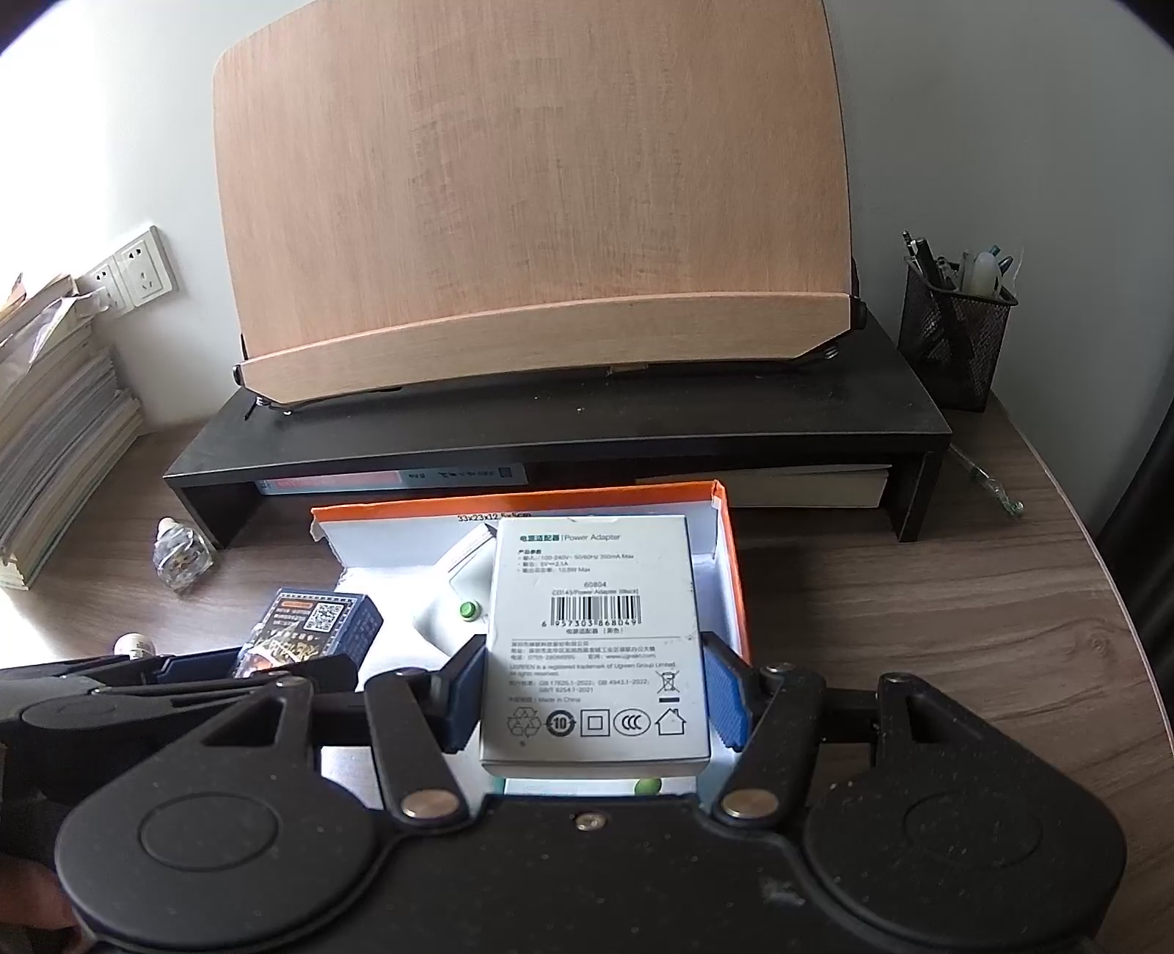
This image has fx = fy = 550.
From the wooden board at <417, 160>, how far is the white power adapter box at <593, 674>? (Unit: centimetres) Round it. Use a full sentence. Going straight from the wooden board at <417, 160> to the white power adapter box at <593, 674> covers 28 cm.
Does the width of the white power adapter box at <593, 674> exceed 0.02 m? yes
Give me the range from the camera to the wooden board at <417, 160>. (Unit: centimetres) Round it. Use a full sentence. Relative to the camera, the wooden board at <417, 160> sits at a depth of 25 cm.
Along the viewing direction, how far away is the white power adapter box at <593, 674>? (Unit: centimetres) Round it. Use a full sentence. The white power adapter box at <593, 674> appears at a camera distance of 12 cm.
